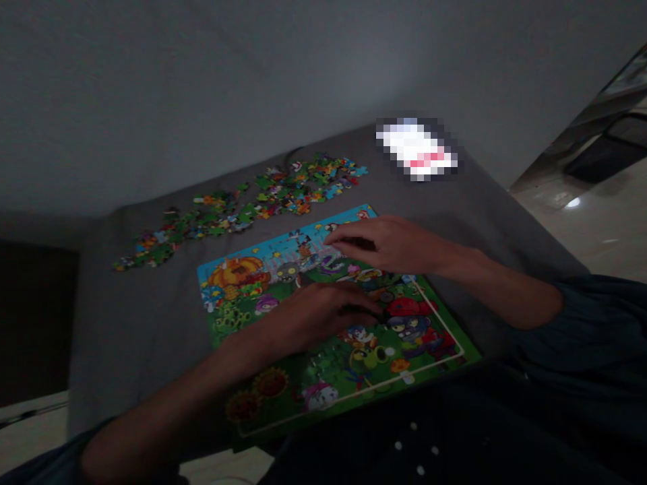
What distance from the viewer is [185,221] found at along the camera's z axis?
1.432 ft

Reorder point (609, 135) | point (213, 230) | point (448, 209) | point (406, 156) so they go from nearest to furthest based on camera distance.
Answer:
point (448, 209) < point (406, 156) < point (213, 230) < point (609, 135)

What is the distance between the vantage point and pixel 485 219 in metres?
0.265

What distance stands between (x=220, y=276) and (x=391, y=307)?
264 millimetres

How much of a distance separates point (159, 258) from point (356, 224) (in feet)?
1.229

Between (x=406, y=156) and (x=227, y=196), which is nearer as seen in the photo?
(x=406, y=156)

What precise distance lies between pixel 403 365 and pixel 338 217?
0.890 feet

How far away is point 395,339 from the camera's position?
24.2 cm

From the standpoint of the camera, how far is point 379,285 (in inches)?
11.00

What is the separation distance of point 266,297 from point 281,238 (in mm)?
117

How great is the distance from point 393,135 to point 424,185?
0.131m

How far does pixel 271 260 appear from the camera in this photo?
350mm

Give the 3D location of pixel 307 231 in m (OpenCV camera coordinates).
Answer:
(-0.022, -0.023, 0.350)

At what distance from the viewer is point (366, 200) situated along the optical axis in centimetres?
33.8

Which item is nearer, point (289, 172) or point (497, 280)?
point (497, 280)

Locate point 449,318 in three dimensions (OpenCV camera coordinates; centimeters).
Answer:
(14.8, 12.0, 23.0)

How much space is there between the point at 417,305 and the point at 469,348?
7.8 cm

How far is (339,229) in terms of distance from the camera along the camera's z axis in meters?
0.215

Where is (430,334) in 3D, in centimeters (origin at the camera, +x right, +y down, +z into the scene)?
(12.3, 14.2, 23.0)

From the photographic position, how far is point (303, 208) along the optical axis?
0.372 meters

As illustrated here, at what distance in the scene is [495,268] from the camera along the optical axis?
17.2 centimetres

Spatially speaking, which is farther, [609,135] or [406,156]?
[609,135]

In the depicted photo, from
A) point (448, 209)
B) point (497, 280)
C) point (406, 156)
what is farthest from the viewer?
point (406, 156)
